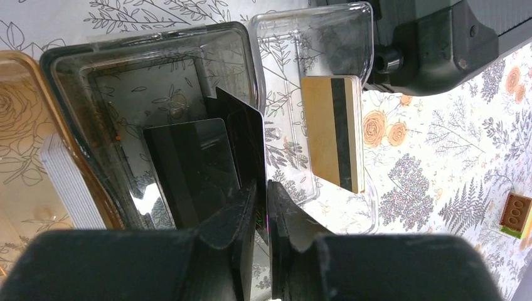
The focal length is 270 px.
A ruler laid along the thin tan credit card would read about 0.08m.
